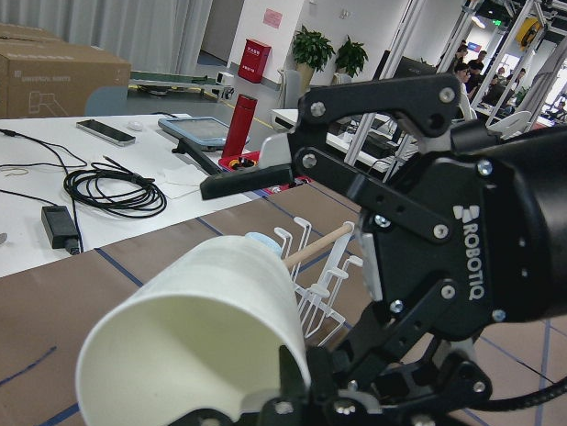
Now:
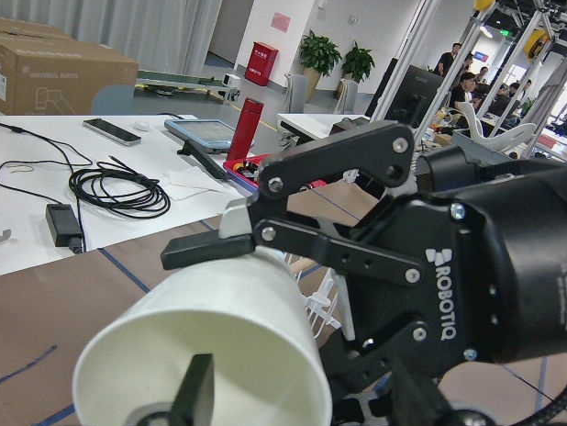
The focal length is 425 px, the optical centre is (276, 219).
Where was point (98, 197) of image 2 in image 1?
[94, 198]
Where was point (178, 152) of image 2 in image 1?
[173, 151]
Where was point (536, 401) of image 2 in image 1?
[539, 385]
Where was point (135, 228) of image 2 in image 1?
[132, 227]
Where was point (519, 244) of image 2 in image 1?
moved
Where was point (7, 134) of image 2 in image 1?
[0, 138]
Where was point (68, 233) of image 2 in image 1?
[64, 235]
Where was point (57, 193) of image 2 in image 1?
[52, 195]
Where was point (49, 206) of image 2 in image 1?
[44, 208]
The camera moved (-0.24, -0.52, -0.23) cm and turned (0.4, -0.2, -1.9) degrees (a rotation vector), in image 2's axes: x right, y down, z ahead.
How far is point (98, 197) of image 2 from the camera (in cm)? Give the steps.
In image 1: (94, 198)
Lens distortion: small
Without the rotation = (94, 198) rotated by (-0.4, 0.2, 1.9) degrees = (97, 195)
Disparity in y = 195 - 197 = -2 px, too small to triangulate
Depth ~ 96.9 cm
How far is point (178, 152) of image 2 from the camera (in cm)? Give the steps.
In image 1: (173, 151)
Lens distortion: small
Without the rotation = (173, 151) rotated by (-0.4, 0.2, 1.9) degrees = (177, 151)
Disparity in x = 177 - 178 = -1 px, too small to triangulate
Depth ~ 134.8 cm
